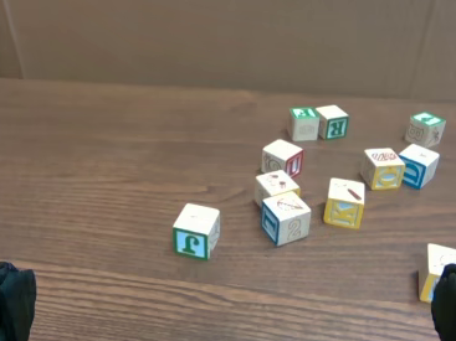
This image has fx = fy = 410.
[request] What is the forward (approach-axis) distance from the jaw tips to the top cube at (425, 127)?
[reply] 35.1 centimetres
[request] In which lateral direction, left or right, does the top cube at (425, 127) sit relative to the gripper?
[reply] right
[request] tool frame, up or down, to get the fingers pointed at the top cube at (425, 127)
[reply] down
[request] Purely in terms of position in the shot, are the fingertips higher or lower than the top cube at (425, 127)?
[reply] lower
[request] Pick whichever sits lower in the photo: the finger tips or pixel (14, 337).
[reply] pixel (14, 337)
